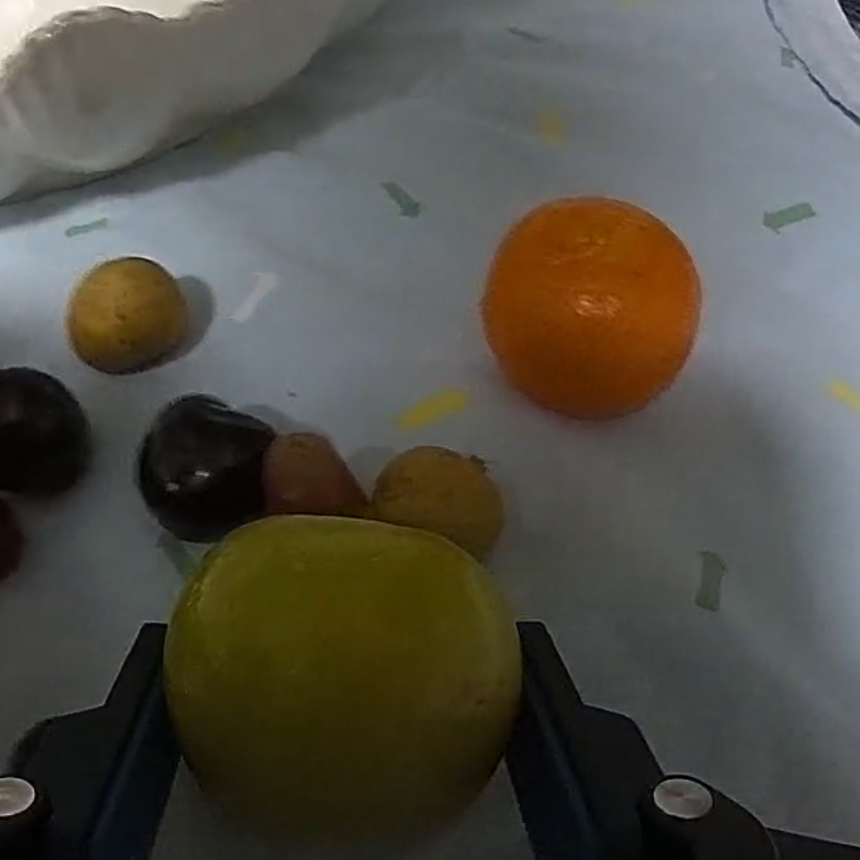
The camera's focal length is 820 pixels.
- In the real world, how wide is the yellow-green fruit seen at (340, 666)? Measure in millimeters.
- about 43 millimeters
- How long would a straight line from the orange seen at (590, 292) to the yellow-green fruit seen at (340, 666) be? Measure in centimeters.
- about 8.7 centimeters
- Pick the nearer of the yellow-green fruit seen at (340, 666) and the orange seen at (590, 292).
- the yellow-green fruit
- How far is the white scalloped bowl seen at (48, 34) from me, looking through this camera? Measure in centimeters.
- about 15.1 centimeters
